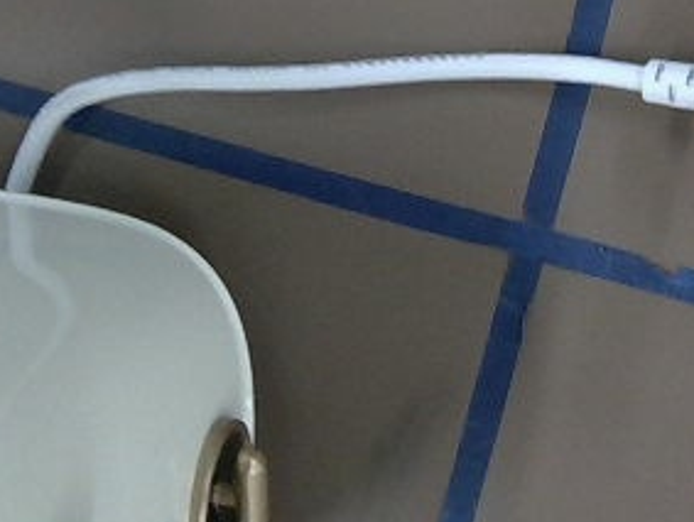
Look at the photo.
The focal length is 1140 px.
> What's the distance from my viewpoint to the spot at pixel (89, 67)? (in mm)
About 358 millimetres.
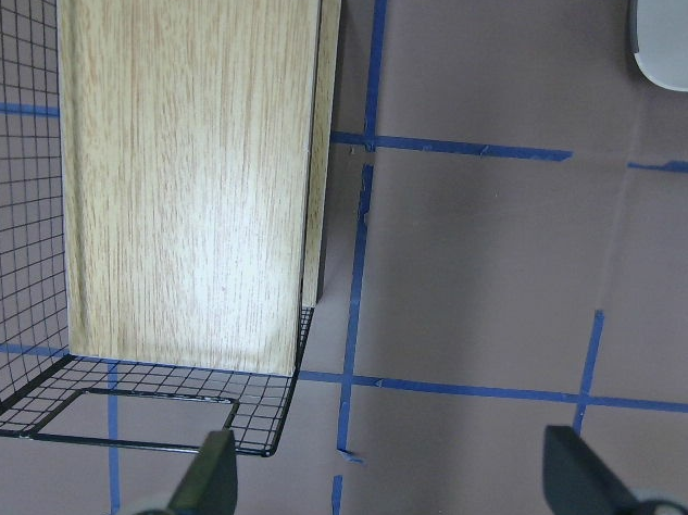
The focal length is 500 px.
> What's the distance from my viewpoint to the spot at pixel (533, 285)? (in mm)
About 488 millimetres.
